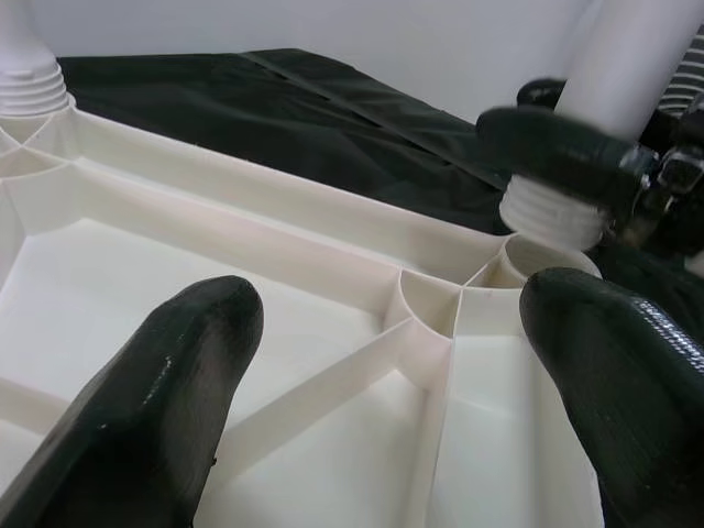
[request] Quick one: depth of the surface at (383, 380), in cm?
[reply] 20.0
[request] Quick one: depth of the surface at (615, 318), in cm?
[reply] 7.2
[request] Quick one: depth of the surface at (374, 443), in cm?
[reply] 17.7
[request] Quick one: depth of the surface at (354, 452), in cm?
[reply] 17.4
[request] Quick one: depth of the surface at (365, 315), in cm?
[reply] 22.1
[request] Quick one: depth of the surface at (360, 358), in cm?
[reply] 18.9
